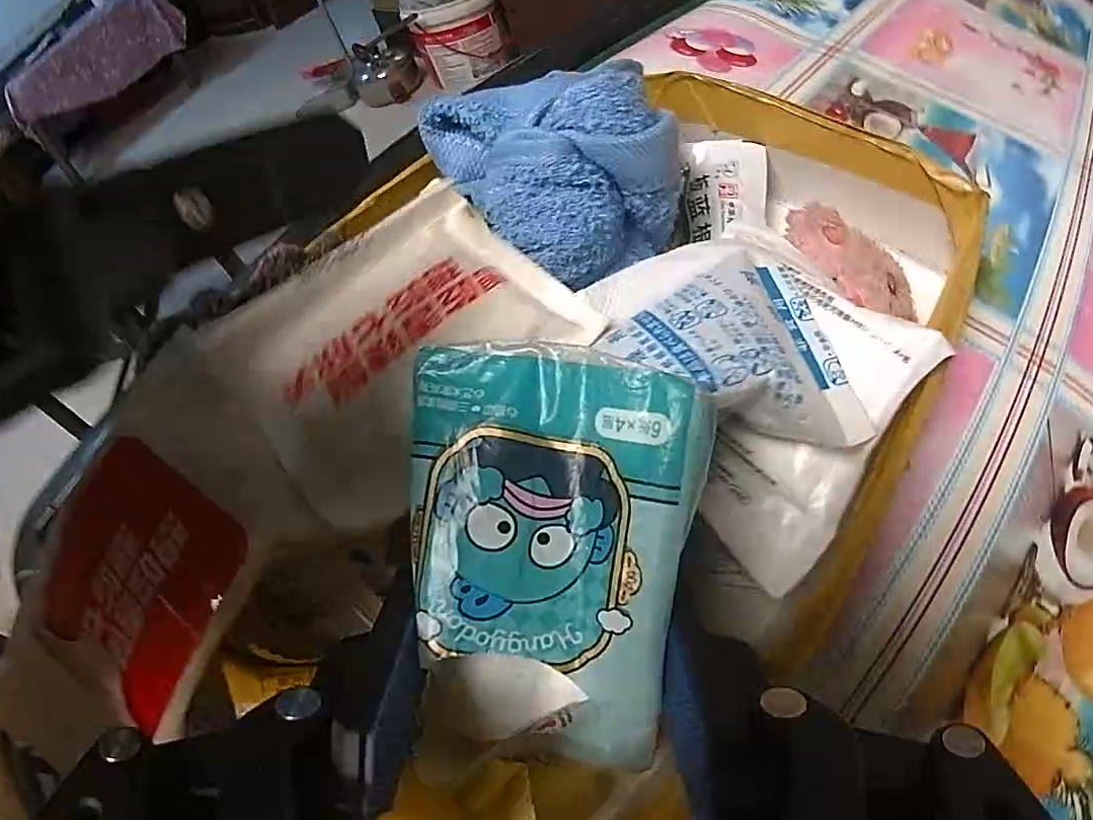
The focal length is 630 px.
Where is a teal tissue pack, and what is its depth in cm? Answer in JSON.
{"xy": [555, 462], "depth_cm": 9.6}
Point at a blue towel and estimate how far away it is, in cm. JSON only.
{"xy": [566, 160], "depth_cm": 14.9}
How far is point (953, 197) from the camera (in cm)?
15.2
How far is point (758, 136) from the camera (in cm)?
19.5
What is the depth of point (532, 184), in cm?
15.4
